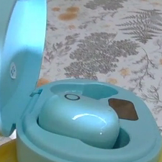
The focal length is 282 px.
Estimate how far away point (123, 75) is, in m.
0.388
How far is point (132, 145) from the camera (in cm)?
6.5
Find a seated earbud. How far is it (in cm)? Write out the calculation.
Pixel: (77, 120)
Edges: (44, 104), (119, 129)
Size in the image = sqrt((119 - 44)^2 + (129 - 104)^2) = 79 px
True size: about 2.0 cm
Depth = focal length * true size / size in the image = 282 * 2.0 / 79 = 7.1 cm
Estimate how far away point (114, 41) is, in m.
0.478
